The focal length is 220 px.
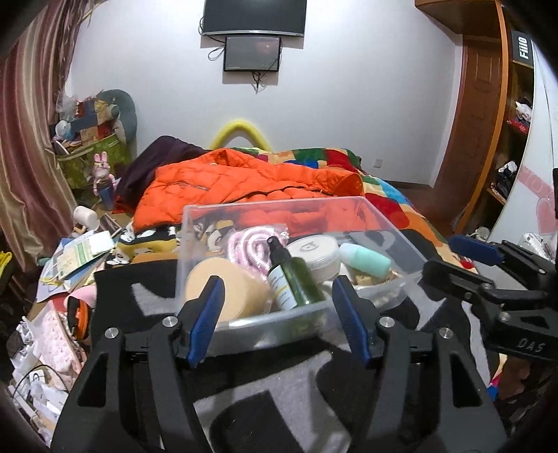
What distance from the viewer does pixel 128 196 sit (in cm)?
69.7

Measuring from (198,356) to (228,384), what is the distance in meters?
0.124

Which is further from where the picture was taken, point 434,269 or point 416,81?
point 416,81

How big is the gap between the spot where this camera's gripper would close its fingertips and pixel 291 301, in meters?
0.041

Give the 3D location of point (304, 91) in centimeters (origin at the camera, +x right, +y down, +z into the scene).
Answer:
(19.2, -103.6, 141.8)

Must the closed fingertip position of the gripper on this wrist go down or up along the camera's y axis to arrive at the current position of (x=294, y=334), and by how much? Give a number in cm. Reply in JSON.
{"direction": "down", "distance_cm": 6.4}

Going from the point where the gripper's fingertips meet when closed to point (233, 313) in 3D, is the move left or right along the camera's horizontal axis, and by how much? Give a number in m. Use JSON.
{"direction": "left", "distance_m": 0.032}

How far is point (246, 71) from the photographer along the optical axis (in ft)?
4.135

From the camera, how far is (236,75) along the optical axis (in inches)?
50.32

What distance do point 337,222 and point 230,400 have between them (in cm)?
27.7

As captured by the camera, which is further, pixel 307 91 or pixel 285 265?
pixel 307 91

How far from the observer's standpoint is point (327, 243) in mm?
234

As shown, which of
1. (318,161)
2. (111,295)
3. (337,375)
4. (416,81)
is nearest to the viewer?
(337,375)

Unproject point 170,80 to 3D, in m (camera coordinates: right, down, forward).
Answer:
(-0.820, -1.090, 1.189)

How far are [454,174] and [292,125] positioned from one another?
1.763 meters

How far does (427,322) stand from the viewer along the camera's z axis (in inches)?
8.28

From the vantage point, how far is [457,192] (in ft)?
5.330

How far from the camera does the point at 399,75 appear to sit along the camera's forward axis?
133.9 cm

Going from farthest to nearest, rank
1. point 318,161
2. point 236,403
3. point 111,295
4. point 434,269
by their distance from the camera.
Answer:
point 318,161
point 111,295
point 236,403
point 434,269

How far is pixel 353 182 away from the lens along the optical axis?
0.589m

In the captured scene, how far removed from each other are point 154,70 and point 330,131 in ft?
5.022

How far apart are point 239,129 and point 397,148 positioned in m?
1.513

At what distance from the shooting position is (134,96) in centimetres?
116.9

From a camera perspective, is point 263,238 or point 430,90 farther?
point 430,90

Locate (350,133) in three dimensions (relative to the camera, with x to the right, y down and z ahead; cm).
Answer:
(62.1, -80.2, 167.7)

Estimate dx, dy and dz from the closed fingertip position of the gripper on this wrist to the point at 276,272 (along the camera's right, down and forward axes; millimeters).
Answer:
(-2, 7, 53)

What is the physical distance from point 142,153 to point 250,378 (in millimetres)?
927
